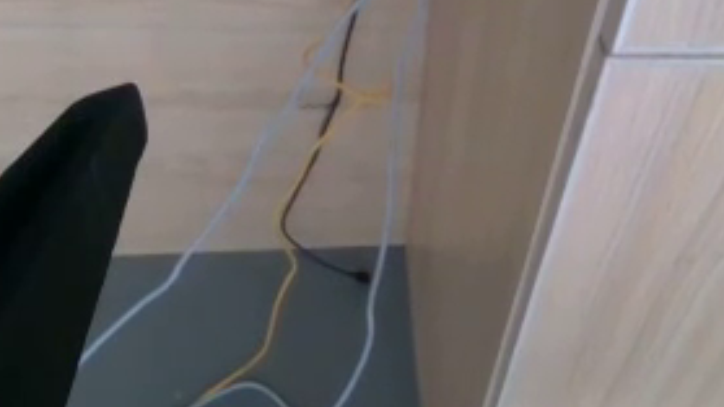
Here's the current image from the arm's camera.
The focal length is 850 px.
How far away does the surface at x=190, y=322 sit from the point where this was shot?
Answer:
48.8 in
How far away does the surface at x=172, y=395 sit from the point where this was shot?
Answer:
46.5 in
How far away does the surface at x=406, y=136 sit from the point where this was shot?
Answer:
44.1 in
How far away does the surface at x=543, y=382 sit from the point where this was shot?
Answer:
25.8 in
How far away does the surface at x=156, y=216 sit from the point where this was shot?
Answer:
48.8 in
